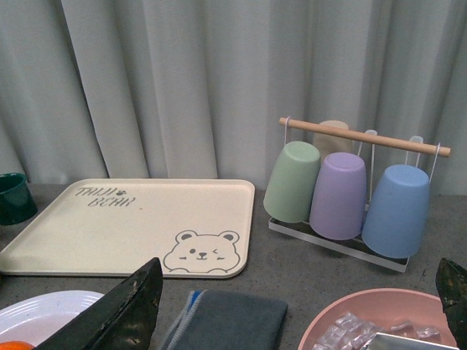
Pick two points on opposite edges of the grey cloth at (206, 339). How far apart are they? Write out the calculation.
Real span ≈ 12.4 cm
Edges: (167, 336), (275, 345)
Span in pixels = √((275 - 167)² + (345 - 336)²) = 108 px
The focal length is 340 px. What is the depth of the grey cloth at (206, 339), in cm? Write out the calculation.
Distance = focal length × real span / span in pixels = 340 × 12.4 / 108 = 39.0 cm
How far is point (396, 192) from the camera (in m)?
0.396
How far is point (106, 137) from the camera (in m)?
0.637
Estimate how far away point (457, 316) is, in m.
0.090
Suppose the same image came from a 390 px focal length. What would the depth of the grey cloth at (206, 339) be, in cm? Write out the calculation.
Distance = focal length × real span / span in pixels = 390 × 12.4 / 108 = 44.8 cm
